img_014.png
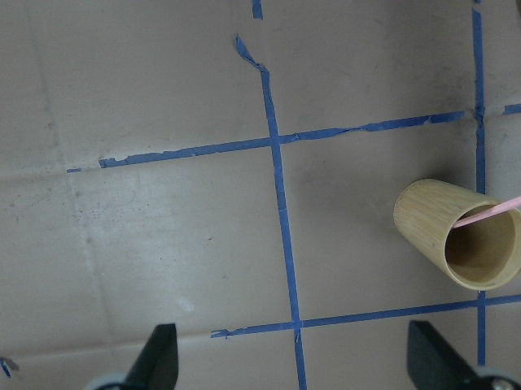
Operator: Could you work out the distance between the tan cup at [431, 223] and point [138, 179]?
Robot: 12.9 inches.
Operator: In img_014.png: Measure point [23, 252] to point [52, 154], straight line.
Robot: 5.3 inches.
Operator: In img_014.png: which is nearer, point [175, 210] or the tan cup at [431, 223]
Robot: The tan cup at [431, 223].
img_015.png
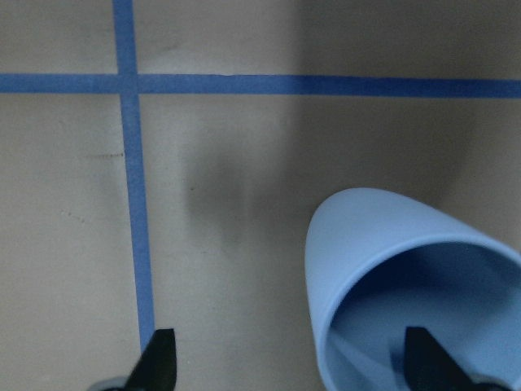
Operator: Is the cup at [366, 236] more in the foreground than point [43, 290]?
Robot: Yes.
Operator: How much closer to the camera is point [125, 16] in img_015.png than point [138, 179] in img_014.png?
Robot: 10.3 inches.
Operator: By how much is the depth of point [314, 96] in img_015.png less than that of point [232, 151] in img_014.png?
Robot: 9.5 inches.
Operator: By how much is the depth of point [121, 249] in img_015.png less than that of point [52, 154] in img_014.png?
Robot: 8.7 inches.
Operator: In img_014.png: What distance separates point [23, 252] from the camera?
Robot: 18.6 inches.
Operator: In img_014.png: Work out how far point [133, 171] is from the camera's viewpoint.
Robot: 17.7 inches.
